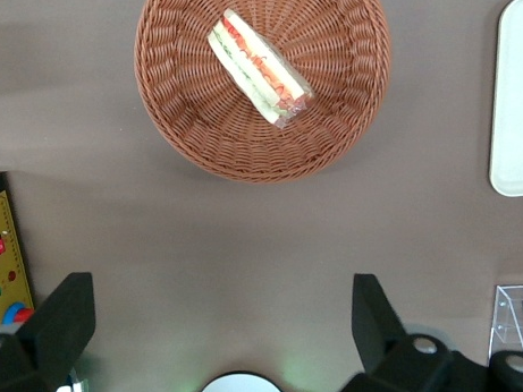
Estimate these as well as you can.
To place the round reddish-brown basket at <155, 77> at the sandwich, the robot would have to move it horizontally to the right in the image.
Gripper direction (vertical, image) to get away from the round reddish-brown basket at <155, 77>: down.
